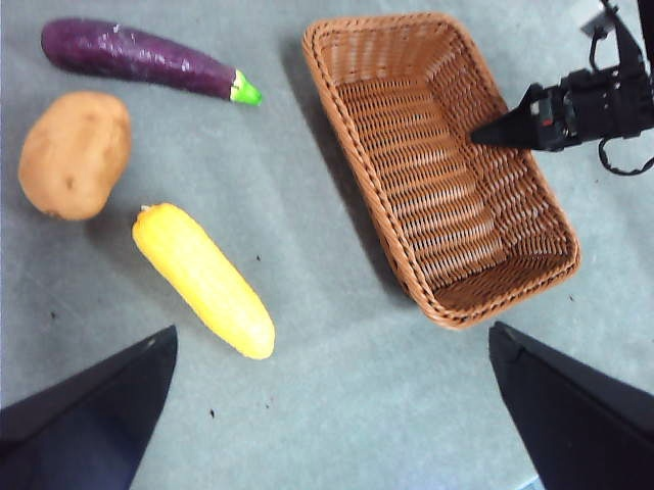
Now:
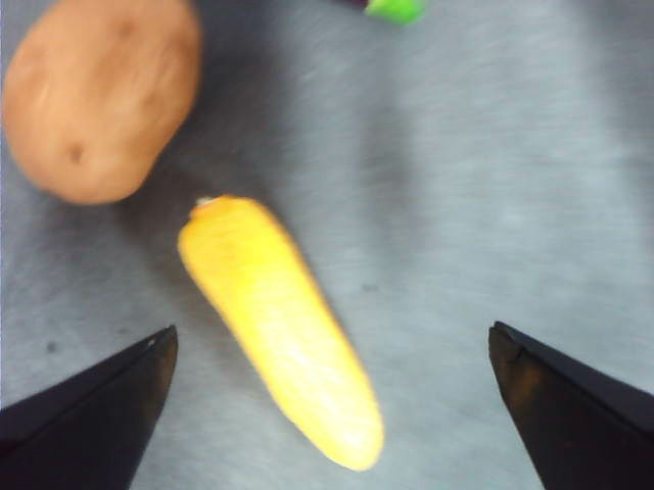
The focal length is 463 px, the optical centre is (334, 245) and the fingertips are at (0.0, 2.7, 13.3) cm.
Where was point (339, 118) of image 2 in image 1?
[221, 162]
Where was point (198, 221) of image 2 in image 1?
[143, 217]
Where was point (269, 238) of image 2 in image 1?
[188, 222]
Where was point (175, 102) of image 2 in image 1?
[120, 154]
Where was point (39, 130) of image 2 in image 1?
[48, 171]
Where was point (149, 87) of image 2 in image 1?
[107, 144]
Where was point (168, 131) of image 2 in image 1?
[117, 171]
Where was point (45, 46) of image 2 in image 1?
[47, 128]
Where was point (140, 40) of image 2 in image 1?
[100, 121]
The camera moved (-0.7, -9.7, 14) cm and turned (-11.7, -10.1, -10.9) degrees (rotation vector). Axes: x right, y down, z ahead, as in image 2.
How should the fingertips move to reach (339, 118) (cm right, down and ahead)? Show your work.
Same point in image 1: (221, 162)
Lens distortion: small
Without the rotation = (221, 162) rotated by (11.7, 10.1, 10.9) degrees = (328, 50)
Disparity in y = 50 − 118 = -68 px
Pixels from centre = 50 − 245 = -195 px
Depth = (focal length × move down − pixels from centre × move ahead) ÷ disparity = (463 × (-9.7) − (-195) × 14) ÷ (-68) = (-4491.1 − (-2730)) ÷ (-68) = -1761.1 ÷ (-68) = 25.9 cm
Right of the camera = (x − centre x) × depth ÷ focal length = (339 − 334) × 25.9 ÷ 463 = 0.3 cm
Down from the camera = (y − centre y) × depth ÷ focal length = (118 − 245) × 25.9 ÷ 463 = -7.1 cm
Offset = (right, down, depth) − fingertips = (0.3, -7.1, 25.9) − (0.0, 2.7, 13.3) = (0.3, -9.8, 12.6) cm
Between the fingers? no
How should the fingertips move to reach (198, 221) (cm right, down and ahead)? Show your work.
Same point in image 1: (143, 217)
Lens distortion: small
Without the rotation = (143, 217) rotated by (11.7, 10.1, 10.9) degrees = (244, 96)
Disparity in y = 96 − 221 = -125 px
Pixels from centre = 96 − 245 = -149 px
Depth = (focal length × move down − pixels from centre × move ahead) ÷ disparity = (463 × (-9.7) − (-149) × 14) ÷ (-125) = (-4491.1 − (-2086)) ÷ (-125) = -2405.1 ÷ (-125) = 19.2 cm
Right of the camera = (x − centre x) × depth ÷ focal length = (198 − 334) × 19.2 ÷ 463 = -5.6 cm
Down from the camera = (y − centre y) × depth ÷ focal length = (221 − 245) × 19.2 ÷ 463 = -1.0 cm
Offset = (right, down, depth) − fingertips = (-5.6, -1.0, 19.2) − (0.0, 2.7, 13.3) = (-5.6, -3.7, 5.9) cm
Between the fingers? no
